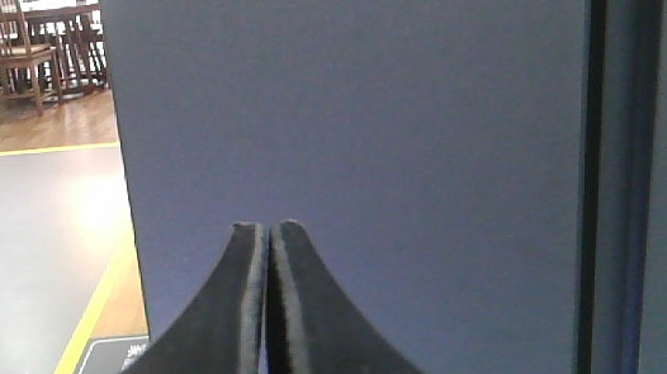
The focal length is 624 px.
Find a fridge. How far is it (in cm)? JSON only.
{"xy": [359, 54], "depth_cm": 50.6}
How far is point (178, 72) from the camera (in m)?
0.51
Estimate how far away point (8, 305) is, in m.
1.99
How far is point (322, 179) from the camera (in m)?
0.53
